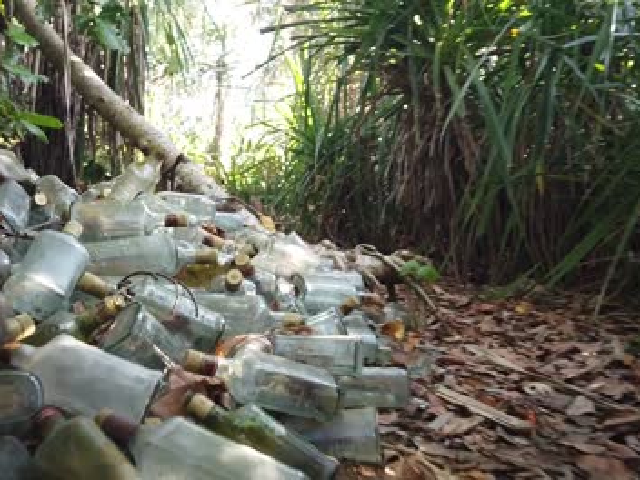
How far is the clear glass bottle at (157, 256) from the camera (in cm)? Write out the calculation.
Edge pixels: (88, 253), (214, 253)
Physical size ≈ 30.5 cm
Apparent size = 214 - 88 = 126 px
Focal length ≈ 720 px
Distance from the camera = focal length × physical size / apparent size = 720 × 30.5 / 126 = 174.3 cm
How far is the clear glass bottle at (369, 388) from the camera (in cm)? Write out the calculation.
Edge pixels: (338, 386), (410, 388)
Physical size ≈ 14.0 cm
Apparent size = √((410 - 338)² + (388 - 386)²) = 72 px
Distance from the camera = focal length × physical size / apparent size = 720 × 14.0 / 72 = 140.0 cm
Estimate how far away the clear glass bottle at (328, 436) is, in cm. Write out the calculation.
Edge pixels: (280, 421), (377, 412)
Physical size ≈ 16.0 cm
Apparent size = √((377 - 280)² + (421 - 412)²) = 97 px
Distance from the camera = focal length × physical size / apparent size = 720 × 16.0 / 97 = 118.8 cm
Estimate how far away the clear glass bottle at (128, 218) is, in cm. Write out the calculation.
Edge pixels: (71, 215), (172, 212)
Physical size ≈ 26.7 cm
Apparent size = √((172 - 71)² + (215 - 212)²) = 101 px
Distance from the camera = focal length × physical size / apparent size = 720 × 26.7 / 101 = 190.3 cm
